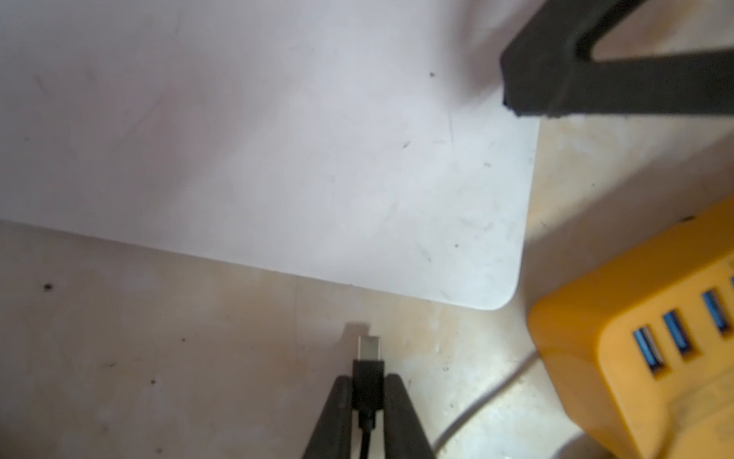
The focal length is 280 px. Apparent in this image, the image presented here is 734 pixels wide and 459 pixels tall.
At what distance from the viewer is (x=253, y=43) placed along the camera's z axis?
92 mm

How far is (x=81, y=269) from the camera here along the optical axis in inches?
3.92

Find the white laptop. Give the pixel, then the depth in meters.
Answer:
(266,138), 0.091 meters

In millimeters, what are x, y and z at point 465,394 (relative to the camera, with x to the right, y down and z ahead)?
(36, 57, 102)

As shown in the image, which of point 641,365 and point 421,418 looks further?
point 421,418

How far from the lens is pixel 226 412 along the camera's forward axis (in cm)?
9.9

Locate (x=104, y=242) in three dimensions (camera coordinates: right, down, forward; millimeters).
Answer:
(-96, 4, 100)

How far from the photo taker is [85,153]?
3.53 inches

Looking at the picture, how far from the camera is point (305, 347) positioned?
101mm

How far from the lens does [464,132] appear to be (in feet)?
0.303

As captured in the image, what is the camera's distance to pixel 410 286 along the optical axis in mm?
90

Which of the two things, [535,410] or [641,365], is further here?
[535,410]

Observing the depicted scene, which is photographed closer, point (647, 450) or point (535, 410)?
point (647, 450)

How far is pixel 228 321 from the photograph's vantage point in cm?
10.1

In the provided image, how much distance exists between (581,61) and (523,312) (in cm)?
7.8

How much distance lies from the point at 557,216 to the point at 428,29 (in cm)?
7.9

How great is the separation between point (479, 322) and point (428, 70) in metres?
0.085

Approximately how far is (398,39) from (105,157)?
0.102 metres
